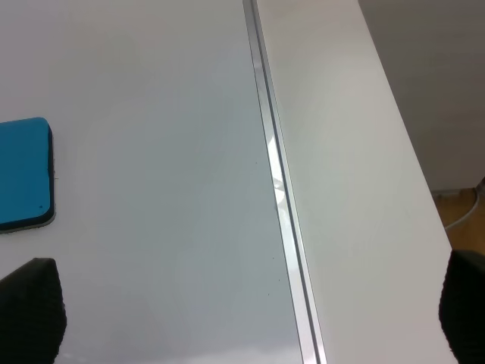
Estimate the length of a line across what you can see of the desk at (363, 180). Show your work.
Physical span: about 12.4 cm
Endpoints: (293, 193), (421, 170)
Apparent span = sqrt((421 - 293)^2 + (193 - 170)^2) = 130 px
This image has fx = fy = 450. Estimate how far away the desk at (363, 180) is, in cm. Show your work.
Depth = focal length * physical span / apparent span = 450 * 12.4 / 130 = 42.9 cm
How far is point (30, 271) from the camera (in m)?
0.108
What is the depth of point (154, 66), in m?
0.516
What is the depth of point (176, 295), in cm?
35.0
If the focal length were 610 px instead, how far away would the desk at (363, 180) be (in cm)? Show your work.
Depth = focal length * physical span / apparent span = 610 * 12.4 / 130 = 58.2 cm
